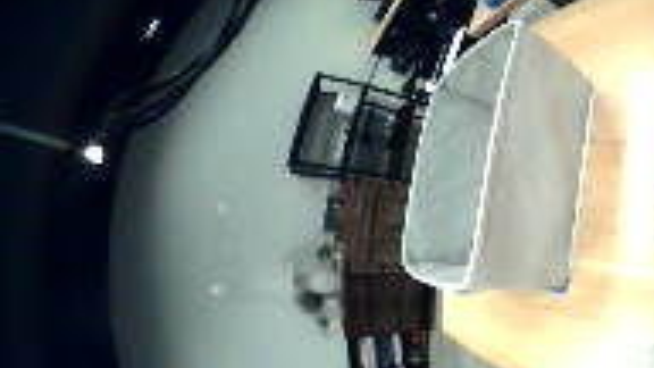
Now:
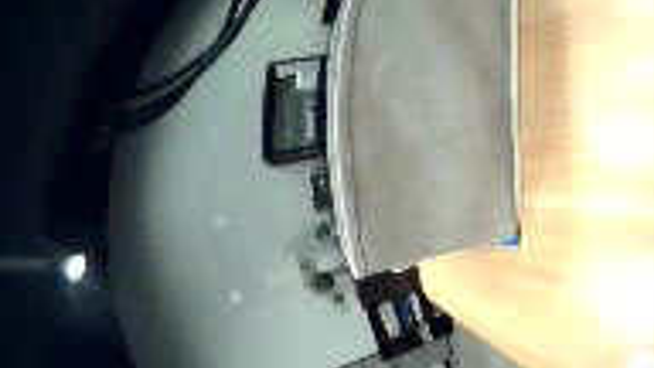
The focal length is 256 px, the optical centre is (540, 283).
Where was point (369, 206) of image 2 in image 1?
[491, 240]
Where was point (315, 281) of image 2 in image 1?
[303, 298]
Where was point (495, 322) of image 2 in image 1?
[524, 354]
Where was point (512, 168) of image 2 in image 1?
[571, 237]
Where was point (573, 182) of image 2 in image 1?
[616, 253]
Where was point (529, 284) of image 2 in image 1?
[567, 322]
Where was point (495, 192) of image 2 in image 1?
[559, 251]
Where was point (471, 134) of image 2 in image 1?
[554, 209]
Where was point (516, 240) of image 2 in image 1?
[563, 288]
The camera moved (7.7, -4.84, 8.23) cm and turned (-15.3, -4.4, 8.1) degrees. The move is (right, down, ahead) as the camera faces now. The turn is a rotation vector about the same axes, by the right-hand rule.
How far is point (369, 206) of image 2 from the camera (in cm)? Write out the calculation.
Same point in image 1: (491, 240)
Lens distortion: too large to triangulate
Depth by eye ≈ 15.2 cm
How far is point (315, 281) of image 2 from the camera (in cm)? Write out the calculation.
Same point in image 1: (303, 298)
Lens distortion: too large to triangulate
Depth by eye ≈ 176.0 cm
